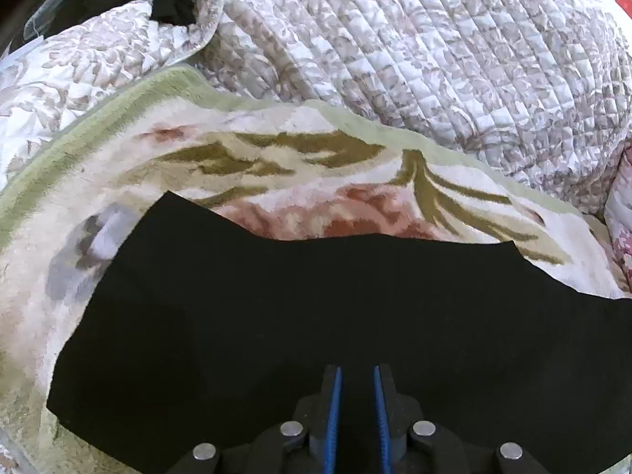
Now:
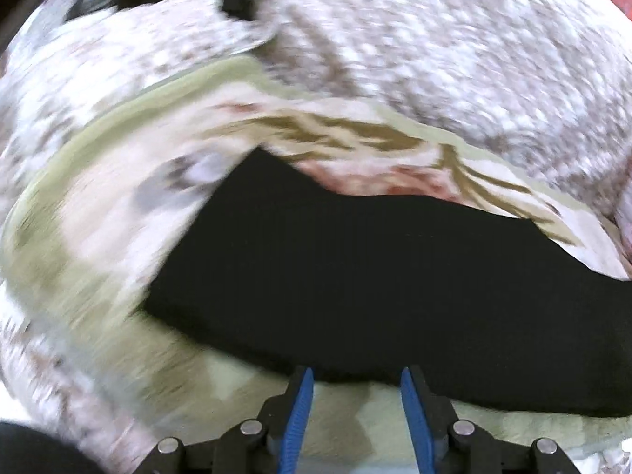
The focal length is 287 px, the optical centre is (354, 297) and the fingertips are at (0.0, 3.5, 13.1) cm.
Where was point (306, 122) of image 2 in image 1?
[234, 147]
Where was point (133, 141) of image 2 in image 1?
[51, 198]
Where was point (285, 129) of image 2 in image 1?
[206, 161]
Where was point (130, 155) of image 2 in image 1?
[47, 217]
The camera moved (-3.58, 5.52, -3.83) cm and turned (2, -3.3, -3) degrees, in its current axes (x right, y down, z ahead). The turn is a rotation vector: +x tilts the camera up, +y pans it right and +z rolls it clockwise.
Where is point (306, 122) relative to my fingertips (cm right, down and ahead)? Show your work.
In image 1: (234, 147)
Lens distortion: too large to triangulate
Depth by eye ≈ 26.5 cm
Right of the camera ≈ -5.2 cm
Down from the camera ≈ -19.0 cm
Offset = (right, down, depth) - fingertips = (-5.2, -19.0, 26.5) - (0.0, 3.5, 13.1) = (-5.2, -22.5, 13.4) cm
Would closing now pinch that exact spot? no
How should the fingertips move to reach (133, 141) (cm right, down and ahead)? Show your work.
In image 1: (51, 198)
Lens distortion: too large to triangulate
Depth by eye ≈ 16.9 cm
Right of the camera ≈ -19.8 cm
Down from the camera ≈ -13.9 cm
Offset = (right, down, depth) - fingertips = (-19.8, -13.9, 16.9) - (0.0, 3.5, 13.1) = (-19.8, -17.4, 3.8) cm
Would closing now pinch that exact spot? no
